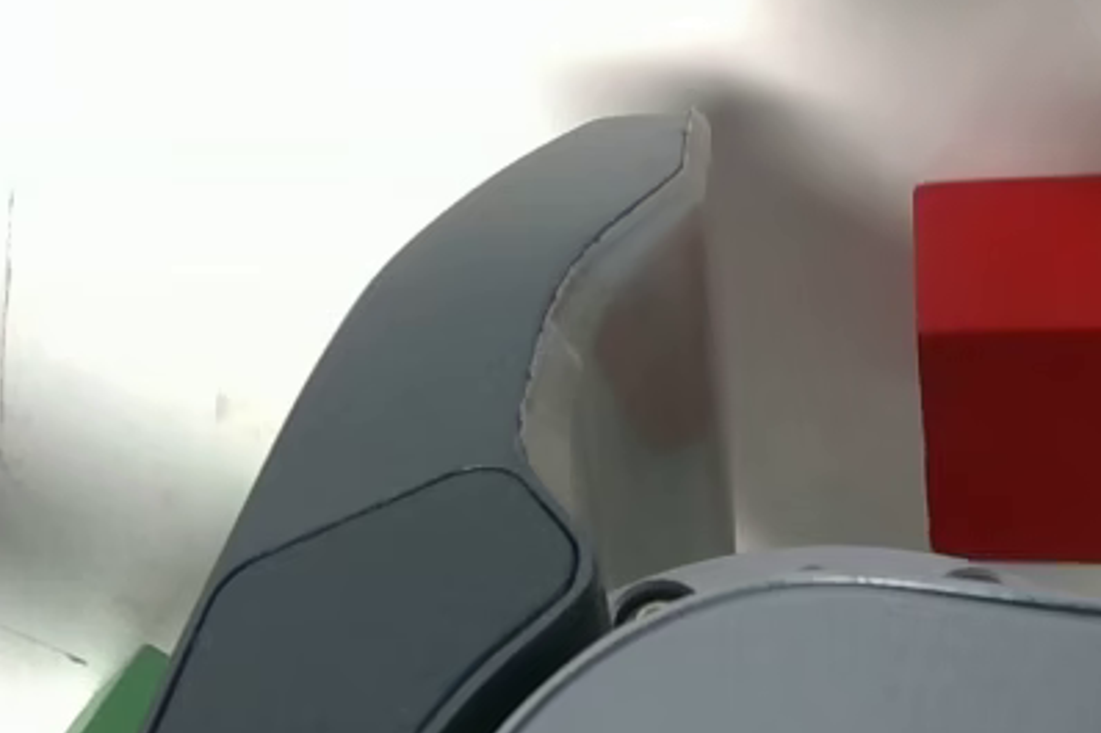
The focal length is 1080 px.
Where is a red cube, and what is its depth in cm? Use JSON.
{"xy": [1085, 360], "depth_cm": 13.0}
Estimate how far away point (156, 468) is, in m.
0.23
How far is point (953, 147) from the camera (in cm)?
16.3
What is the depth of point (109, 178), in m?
0.19
